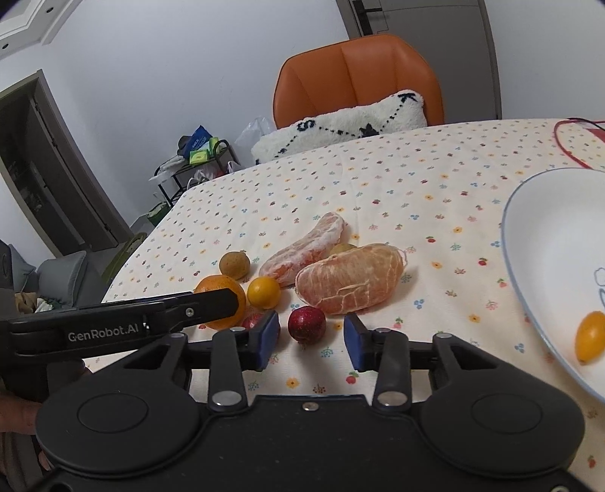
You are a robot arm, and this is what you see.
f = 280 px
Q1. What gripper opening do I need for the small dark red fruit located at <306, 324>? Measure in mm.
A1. approximately 24 millimeters

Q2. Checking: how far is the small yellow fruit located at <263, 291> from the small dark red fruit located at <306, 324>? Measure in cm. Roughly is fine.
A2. approximately 5 centimeters

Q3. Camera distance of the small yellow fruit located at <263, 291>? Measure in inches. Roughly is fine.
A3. approximately 8 inches

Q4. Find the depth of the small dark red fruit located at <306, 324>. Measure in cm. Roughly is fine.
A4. approximately 17 centimeters

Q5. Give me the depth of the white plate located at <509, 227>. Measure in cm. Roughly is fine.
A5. approximately 14 centimeters

